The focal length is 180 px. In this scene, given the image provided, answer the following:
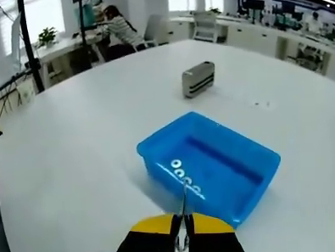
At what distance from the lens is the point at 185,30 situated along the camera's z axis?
9.318 ft

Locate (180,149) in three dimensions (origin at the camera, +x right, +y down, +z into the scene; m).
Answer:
(0.021, 0.039, 0.299)

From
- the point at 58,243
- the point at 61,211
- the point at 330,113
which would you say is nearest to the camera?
the point at 58,243

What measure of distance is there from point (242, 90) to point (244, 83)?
0.053 meters

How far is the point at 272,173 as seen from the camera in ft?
0.608

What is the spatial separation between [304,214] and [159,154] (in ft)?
0.792

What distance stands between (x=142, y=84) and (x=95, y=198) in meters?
0.378

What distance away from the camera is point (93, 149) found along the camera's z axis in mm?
319

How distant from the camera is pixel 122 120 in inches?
15.09

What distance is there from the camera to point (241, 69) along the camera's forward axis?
0.608m

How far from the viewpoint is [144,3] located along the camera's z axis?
3.326m

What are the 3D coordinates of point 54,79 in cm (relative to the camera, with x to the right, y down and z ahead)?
(-225.9, -92.2, 298.5)

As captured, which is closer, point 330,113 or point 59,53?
point 330,113

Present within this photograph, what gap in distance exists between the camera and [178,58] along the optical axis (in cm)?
72.5

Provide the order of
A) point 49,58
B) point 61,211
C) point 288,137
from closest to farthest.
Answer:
point 61,211
point 288,137
point 49,58

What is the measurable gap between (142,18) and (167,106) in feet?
13.247

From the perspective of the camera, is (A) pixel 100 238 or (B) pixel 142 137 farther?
(B) pixel 142 137

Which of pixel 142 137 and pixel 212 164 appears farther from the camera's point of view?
pixel 142 137

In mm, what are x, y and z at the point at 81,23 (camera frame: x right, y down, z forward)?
(-871, -1015, 1430)

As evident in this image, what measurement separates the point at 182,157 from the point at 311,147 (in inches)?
10.28

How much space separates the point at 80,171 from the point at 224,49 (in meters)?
0.878

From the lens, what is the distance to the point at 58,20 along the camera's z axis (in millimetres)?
3087

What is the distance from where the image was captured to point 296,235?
155 mm
